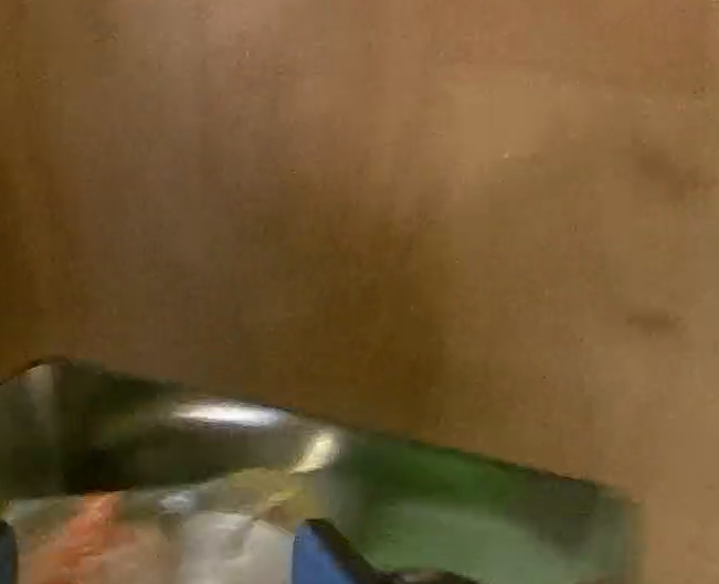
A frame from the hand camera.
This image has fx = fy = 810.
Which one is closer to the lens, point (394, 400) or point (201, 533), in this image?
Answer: I'd say point (201, 533).
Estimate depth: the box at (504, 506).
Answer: That's 9.3 inches.
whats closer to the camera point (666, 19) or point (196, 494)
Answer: Going with point (666, 19).
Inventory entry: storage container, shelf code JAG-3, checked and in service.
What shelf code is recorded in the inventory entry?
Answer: The recorded shelf code is JAG-3.
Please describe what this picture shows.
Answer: The picture is a blurred view of a container with shiny, metallic-looking and green areas, holding indistinct orange, white and yellowish items, beside a plain brown surface.
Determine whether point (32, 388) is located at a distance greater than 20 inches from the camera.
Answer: no
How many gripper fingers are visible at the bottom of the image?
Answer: Two gripper fingers are visible.
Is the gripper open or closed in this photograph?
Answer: The gripper is open.
